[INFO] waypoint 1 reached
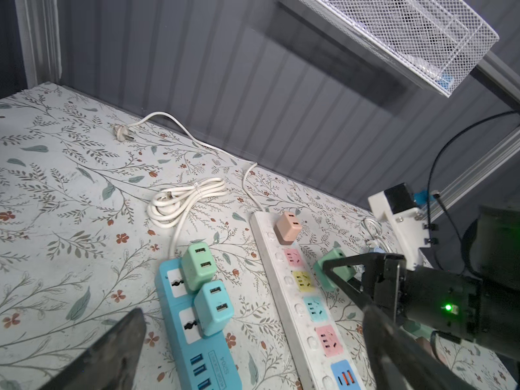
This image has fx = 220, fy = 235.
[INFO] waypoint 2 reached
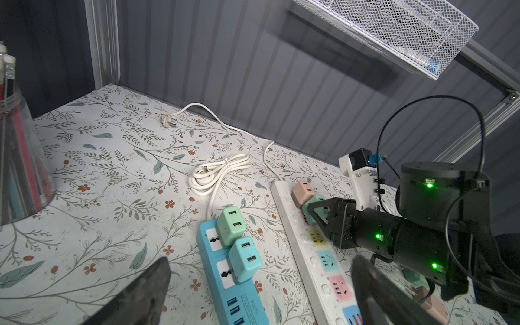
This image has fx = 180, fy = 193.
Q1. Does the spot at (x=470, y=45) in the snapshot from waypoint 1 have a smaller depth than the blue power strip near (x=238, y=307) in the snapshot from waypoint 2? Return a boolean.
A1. false

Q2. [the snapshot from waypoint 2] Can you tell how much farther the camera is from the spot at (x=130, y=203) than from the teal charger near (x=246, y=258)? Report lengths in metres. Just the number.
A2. 0.070

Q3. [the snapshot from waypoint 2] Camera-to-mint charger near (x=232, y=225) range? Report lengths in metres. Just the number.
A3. 0.257

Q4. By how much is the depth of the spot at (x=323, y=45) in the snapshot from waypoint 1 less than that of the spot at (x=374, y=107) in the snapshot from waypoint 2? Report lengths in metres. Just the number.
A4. 0.107

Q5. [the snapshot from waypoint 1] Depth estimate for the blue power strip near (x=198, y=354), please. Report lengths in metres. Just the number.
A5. 0.227

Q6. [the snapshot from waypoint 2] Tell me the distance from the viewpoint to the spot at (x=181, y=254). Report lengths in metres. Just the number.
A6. 0.277

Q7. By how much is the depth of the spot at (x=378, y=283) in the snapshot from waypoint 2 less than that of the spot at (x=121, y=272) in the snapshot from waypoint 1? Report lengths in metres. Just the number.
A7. 0.202

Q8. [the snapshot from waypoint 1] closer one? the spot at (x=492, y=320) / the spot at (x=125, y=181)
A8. spot at (x=492, y=320)

